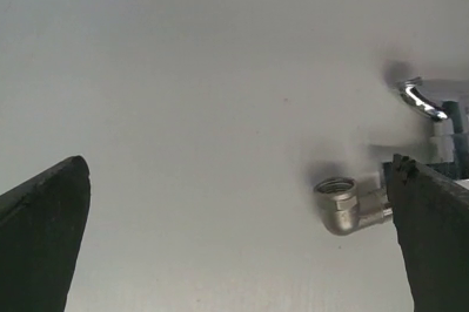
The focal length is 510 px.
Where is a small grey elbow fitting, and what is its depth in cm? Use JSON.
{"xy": [353, 212], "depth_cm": 28.5}
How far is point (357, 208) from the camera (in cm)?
28.7
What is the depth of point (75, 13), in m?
0.258
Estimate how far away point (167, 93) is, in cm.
27.2
